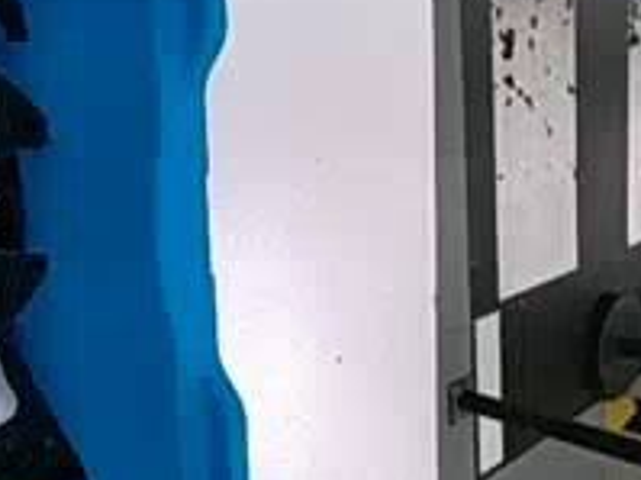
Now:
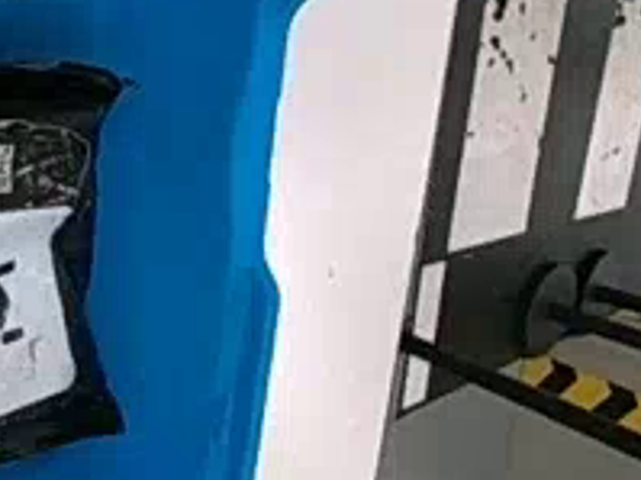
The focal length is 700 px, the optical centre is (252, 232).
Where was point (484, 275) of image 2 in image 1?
[543, 319]
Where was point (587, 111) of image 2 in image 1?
[619, 134]
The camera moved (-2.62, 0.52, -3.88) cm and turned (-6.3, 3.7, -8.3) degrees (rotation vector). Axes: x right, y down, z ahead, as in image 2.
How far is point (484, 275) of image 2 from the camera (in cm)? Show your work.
In image 1: (543, 319)
Lens distortion: small
Corrected for the turn = (543, 319) rotated by (6.3, -3.7, 8.3) degrees = (479, 277)
Parallax in x = 479 - 484 = -5 px, too small to triangulate
Estimated depth ~ 202.1 cm
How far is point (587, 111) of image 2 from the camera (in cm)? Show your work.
In image 1: (619, 134)
Lens distortion: small
Corrected for the turn = (619, 134) rotated by (6.3, -3.7, 8.3) degrees = (584, 109)
Parallax in x = 584 - 587 = -3 px, too small to triangulate
Estimated depth ~ 218.3 cm
